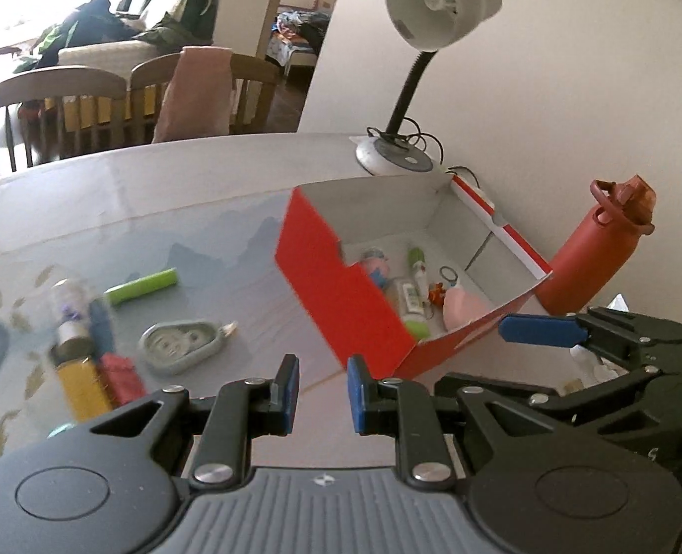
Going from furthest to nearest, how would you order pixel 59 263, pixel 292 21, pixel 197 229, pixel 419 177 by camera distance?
pixel 292 21
pixel 419 177
pixel 197 229
pixel 59 263

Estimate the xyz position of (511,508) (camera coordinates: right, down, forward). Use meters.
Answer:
(0.029, 0.038, 0.048)

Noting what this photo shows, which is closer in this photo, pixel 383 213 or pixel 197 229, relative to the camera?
pixel 197 229

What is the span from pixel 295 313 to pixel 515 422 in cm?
32.0

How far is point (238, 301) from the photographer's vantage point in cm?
37.6

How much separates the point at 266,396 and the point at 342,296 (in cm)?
23.5

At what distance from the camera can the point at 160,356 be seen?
291 millimetres

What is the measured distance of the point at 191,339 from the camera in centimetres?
31.4

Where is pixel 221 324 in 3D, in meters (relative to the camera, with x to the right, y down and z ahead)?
(-0.116, 0.046, 0.349)

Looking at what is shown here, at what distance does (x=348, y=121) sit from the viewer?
1049 mm

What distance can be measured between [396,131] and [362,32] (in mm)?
467

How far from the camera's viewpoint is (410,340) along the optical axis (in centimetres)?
27.1

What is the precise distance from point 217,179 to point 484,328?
1.333 feet

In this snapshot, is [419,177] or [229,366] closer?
[229,366]

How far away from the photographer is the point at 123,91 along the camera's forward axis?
2.251 ft

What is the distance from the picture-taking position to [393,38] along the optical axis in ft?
2.714

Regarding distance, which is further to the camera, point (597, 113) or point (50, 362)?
point (597, 113)

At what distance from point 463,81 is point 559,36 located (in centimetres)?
25.8

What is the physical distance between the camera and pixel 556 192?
0.655 m

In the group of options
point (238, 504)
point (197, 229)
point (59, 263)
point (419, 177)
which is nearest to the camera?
point (238, 504)

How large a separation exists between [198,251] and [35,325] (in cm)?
20.4

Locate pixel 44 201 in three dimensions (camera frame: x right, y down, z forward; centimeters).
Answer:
(-38.8, -9.9, 36.8)

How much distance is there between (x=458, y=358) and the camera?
41.7 centimetres
